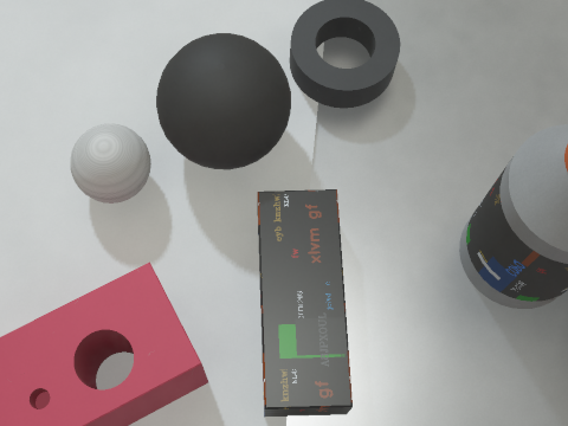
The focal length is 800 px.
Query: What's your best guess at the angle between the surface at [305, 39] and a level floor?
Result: About 0 deg
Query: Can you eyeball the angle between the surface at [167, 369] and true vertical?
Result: About 90 deg
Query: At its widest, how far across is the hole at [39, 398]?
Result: About 0.9 centimetres
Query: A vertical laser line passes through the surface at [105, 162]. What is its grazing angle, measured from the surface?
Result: About 66 deg
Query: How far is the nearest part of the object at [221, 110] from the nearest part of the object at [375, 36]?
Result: About 1.7 centimetres
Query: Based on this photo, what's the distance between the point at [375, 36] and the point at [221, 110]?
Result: About 11.1 centimetres
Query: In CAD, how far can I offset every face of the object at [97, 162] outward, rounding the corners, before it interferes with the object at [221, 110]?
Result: About 1.1 centimetres
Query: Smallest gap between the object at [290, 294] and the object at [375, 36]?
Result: About 5.9 centimetres
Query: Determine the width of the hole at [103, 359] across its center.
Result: About 2.5 centimetres
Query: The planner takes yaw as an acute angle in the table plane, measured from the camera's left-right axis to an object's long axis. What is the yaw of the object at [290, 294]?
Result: About 88 deg
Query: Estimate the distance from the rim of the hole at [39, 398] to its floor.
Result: About 1.0 centimetres
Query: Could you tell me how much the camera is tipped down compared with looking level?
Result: About 69 deg
